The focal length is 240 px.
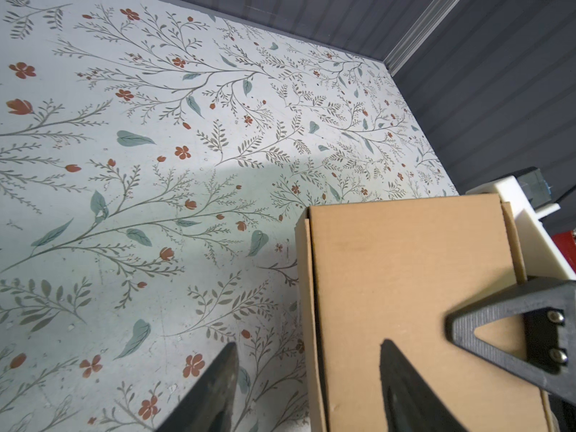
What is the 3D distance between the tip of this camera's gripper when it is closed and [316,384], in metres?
0.062

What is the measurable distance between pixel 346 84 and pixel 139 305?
1.708 feet

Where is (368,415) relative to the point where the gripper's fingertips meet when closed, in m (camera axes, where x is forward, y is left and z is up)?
(0.041, -0.039, -0.056)

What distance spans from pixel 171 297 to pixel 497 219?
26.7cm

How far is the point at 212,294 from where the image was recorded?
0.785 feet

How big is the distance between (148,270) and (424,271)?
22.3 centimetres

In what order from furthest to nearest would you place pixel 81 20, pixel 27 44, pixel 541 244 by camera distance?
pixel 81 20 → pixel 27 44 → pixel 541 244

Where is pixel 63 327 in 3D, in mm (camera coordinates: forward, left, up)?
(188, 159, -74)

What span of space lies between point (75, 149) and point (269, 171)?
0.190 metres

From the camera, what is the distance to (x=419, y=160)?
546 mm

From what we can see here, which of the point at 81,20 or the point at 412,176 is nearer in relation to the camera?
the point at 81,20

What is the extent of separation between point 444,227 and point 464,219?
17mm

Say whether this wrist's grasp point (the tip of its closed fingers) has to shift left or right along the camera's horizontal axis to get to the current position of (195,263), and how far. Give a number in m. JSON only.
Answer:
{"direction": "left", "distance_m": 0.095}

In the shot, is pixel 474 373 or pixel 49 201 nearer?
pixel 474 373

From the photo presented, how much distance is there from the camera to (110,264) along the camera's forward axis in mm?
215

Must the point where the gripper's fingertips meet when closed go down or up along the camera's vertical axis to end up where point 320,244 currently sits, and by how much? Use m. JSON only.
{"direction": "up", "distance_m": 0.035}

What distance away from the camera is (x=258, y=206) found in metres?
0.300

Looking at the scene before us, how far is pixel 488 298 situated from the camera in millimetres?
148

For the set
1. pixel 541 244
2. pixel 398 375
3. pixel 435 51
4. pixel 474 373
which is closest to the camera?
pixel 398 375

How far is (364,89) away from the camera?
21.79 inches

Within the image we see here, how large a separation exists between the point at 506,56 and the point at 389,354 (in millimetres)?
748

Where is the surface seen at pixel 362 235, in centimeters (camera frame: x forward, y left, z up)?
(15.0, -4.8, -1.2)

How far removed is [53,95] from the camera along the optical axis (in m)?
0.247

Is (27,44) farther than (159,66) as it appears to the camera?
No

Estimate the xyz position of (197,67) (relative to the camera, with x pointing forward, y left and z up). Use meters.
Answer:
(0.343, 0.121, 0.190)

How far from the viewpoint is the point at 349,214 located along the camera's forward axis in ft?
0.496

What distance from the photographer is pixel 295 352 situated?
251 mm
